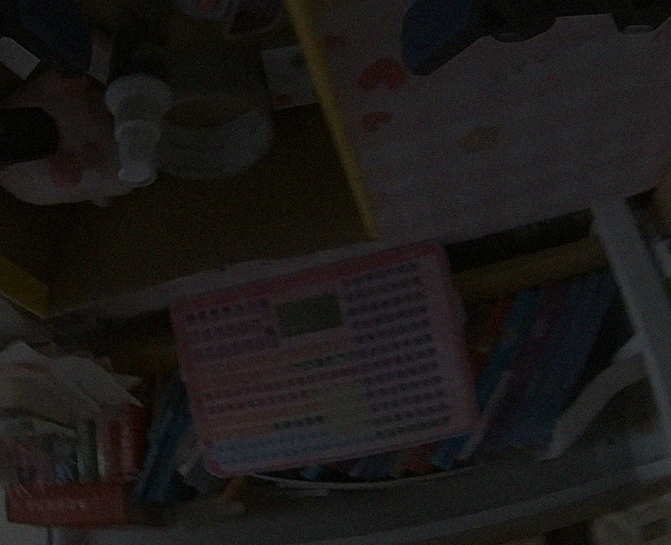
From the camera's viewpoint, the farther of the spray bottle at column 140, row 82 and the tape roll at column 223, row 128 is the tape roll.
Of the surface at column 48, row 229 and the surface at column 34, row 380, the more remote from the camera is the surface at column 34, row 380.
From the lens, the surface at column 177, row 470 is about 705 mm away.
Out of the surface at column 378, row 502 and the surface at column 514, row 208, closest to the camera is the surface at column 514, row 208.
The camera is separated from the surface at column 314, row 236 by 346 mm.
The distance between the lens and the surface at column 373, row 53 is 362 mm.
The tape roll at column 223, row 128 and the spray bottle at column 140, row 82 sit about 141 mm from each other.
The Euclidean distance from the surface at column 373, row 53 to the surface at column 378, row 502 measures 636 mm.
